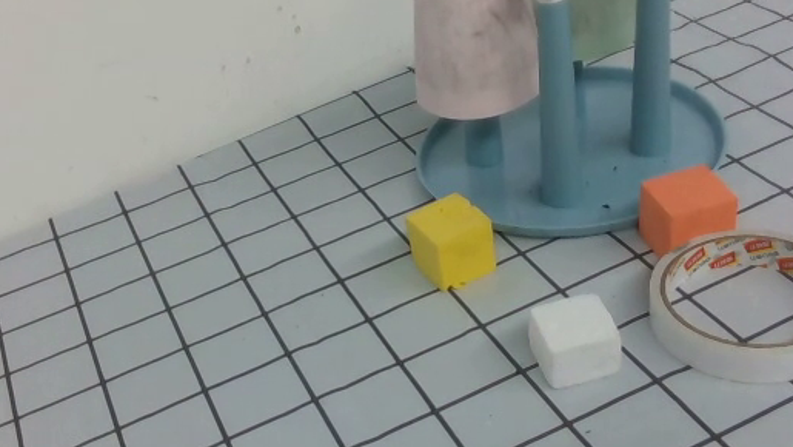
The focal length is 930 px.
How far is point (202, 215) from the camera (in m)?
0.62
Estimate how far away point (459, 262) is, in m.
0.51
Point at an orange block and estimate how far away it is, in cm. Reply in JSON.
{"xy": [687, 204], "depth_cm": 48.0}
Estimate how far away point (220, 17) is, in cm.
64.7
